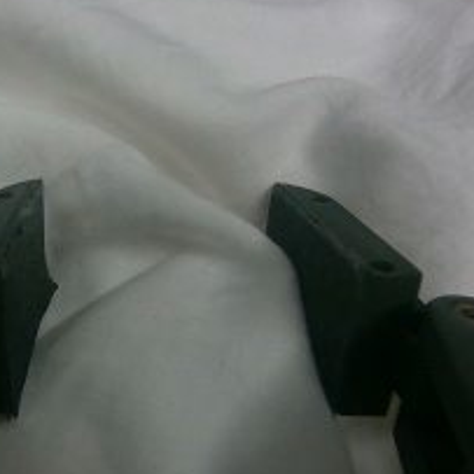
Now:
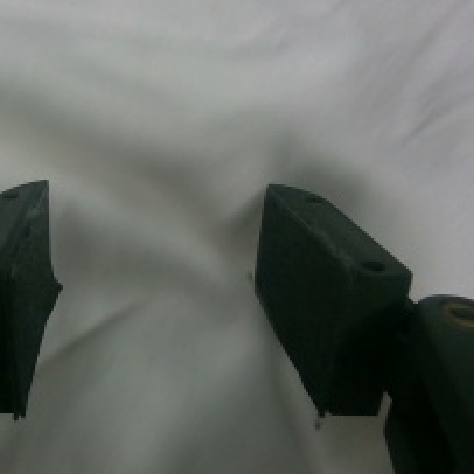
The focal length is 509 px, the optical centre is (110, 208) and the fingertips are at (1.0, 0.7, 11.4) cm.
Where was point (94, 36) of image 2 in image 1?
out of view
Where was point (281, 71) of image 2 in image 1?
[319, 23]
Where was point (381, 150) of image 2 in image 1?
[416, 116]
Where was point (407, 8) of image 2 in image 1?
out of view
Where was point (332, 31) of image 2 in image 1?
out of view
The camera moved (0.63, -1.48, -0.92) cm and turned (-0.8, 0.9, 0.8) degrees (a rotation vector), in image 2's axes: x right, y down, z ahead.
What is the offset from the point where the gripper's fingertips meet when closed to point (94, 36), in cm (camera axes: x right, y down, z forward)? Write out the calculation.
Match in image 1: out of view, so can't triangulate
Depth by eye ≈ 15.6 cm
Right of the camera = (x − centre x) × depth ÷ focal length = (94 − 110) × 15.6 ÷ 509 = -0.5 cm
Down from the camera = (y − centre y) × depth ÷ focal length = (36 − 208) × 15.6 ÷ 509 = -5.3 cm
From the fingertips = (right, down, depth) − fingertips = (-0.5, -5.3, 15.6) − (1.0, 0.7, 11.4) = (-1.5, -6.0, 4.2) cm
Would closing now pinch that exact spot? no
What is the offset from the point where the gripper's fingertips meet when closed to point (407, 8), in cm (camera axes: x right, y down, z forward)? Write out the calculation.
Match in image 1: out of view, so can't triangulate
Depth by eye ≈ 16.4 cm
Right of the camera = (x − centre x) × depth ÷ focal length = (407 − 110) × 16.4 ÷ 509 = 9.6 cm
Down from the camera = (y − centre y) × depth ÷ focal length = (8 − 208) × 16.4 ÷ 509 = -6.4 cm
From the fingertips = (right, down, depth) − fingertips = (9.6, -6.4, 16.4) − (1.0, 0.7, 11.4) = (8.6, -7.1, 5.0) cm
Would closing now pinch that exact spot? no
